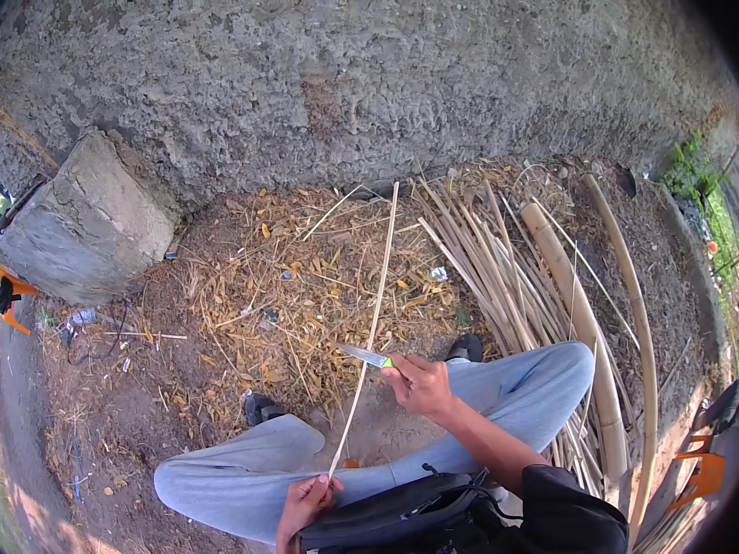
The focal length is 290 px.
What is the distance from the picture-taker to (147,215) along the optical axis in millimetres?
751

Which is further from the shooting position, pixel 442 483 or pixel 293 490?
pixel 293 490

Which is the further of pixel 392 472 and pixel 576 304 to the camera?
pixel 576 304

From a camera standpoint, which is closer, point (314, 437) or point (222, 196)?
point (314, 437)

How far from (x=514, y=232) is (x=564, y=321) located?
36.7 cm

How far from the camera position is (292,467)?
550mm

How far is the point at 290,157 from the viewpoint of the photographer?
858 millimetres

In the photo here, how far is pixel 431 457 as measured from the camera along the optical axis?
416 mm

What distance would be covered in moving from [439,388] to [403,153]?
826mm

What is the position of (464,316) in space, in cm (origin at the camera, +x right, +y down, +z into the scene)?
(29.9, 12.4, 86.0)

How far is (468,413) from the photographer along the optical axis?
0.405 m

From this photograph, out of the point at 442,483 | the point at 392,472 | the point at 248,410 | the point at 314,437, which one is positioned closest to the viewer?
the point at 442,483

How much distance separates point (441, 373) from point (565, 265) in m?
0.710

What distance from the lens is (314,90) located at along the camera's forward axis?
0.660 metres

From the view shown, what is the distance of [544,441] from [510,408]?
107mm

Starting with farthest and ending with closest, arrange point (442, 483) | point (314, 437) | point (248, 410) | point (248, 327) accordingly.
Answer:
point (248, 327), point (248, 410), point (314, 437), point (442, 483)

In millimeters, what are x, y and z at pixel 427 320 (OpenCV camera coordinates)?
(179, 133, 866)

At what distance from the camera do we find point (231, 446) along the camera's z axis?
0.487 metres

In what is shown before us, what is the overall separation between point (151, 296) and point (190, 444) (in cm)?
55.1

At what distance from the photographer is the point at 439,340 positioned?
2.795ft

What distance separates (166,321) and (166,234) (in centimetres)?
32.4

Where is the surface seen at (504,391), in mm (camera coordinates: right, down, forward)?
(284, 236, 513)

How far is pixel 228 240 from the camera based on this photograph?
89.5 cm
